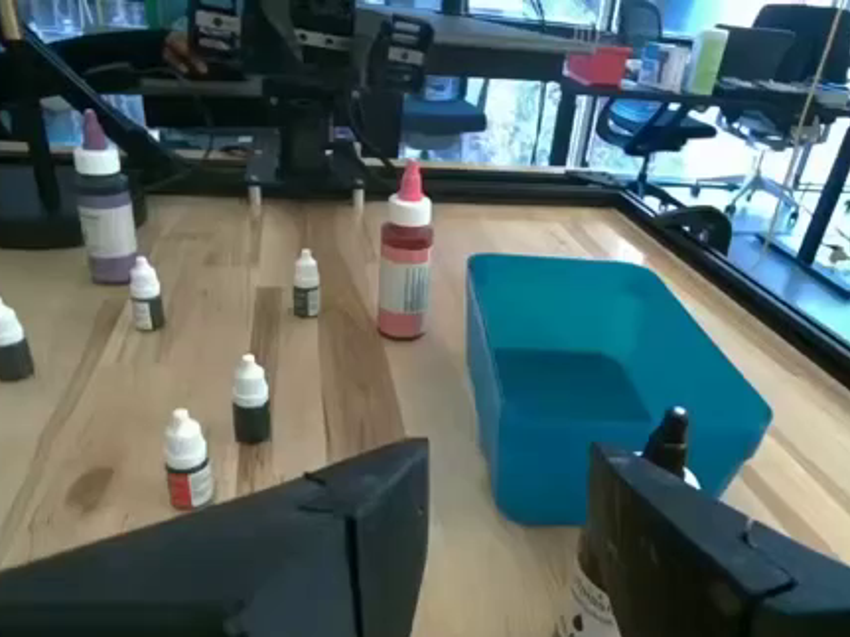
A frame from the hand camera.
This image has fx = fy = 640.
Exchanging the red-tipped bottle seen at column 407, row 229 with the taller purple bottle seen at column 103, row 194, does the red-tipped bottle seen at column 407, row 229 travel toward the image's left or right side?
left

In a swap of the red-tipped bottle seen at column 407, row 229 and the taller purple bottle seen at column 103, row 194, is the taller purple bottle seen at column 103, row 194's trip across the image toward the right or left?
right

